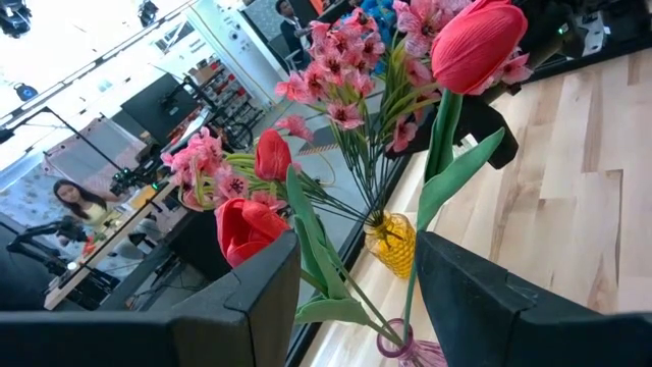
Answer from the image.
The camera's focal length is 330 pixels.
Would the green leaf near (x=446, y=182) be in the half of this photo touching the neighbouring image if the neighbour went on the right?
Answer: Yes
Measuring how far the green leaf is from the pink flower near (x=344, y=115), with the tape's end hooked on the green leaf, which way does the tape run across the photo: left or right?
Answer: Left
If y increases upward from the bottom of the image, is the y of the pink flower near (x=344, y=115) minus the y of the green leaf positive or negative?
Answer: Positive
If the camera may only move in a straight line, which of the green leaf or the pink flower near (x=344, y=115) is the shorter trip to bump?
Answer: The green leaf
